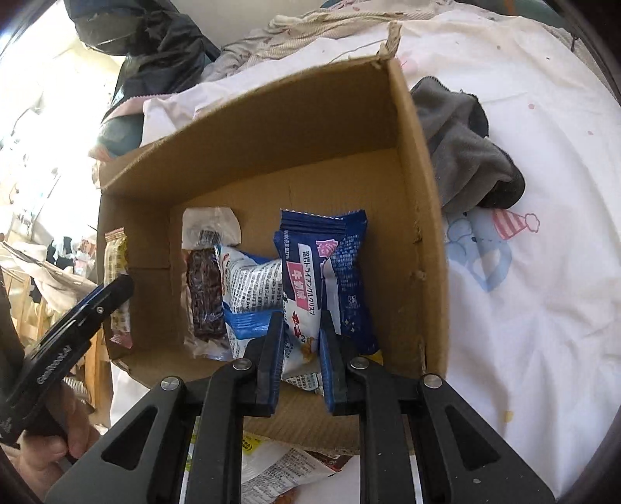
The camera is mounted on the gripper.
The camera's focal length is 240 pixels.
In the depth comparison of the pink label near (306, 279) and the box near (271, 128), the closer one is the pink label.
The actual distance between the pink label near (306, 279) and the grey cloth near (465, 147) is close to 6.6 inches.
From pixel (121, 381) to the box near (271, 128) it is 16.1 inches.
Of pixel (255, 397) and the grey cloth near (465, 147), the one with the larger depth is the grey cloth near (465, 147).
Measured from the camera, pixel (155, 217) is 10.0 inches away.
